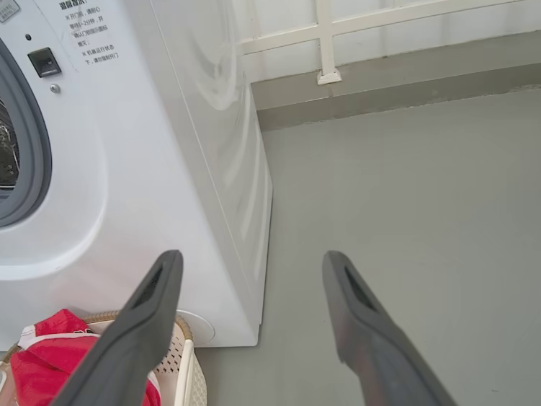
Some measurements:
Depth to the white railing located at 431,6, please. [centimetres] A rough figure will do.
around 104cm
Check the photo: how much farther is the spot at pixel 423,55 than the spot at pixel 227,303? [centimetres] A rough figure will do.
around 68cm
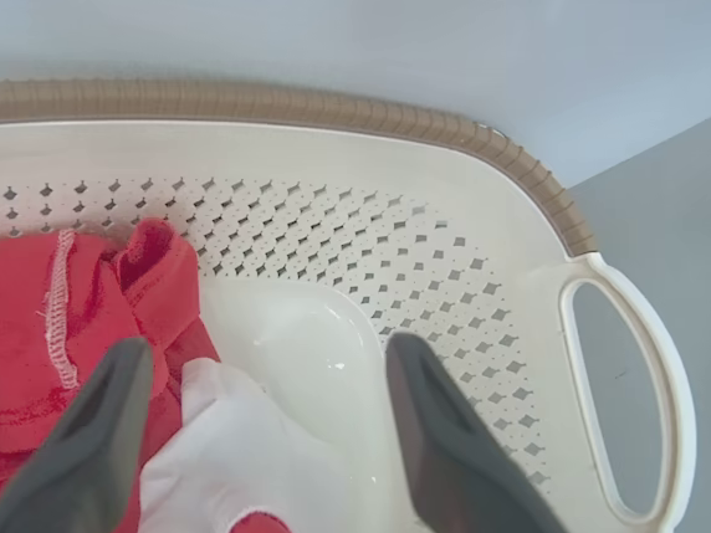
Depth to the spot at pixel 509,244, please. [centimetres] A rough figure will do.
around 25cm
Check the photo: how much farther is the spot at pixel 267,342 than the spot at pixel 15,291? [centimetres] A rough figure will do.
around 9cm
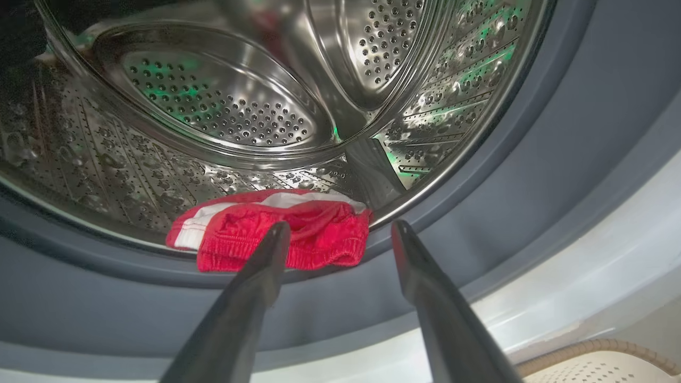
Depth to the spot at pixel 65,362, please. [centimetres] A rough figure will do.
around 12cm
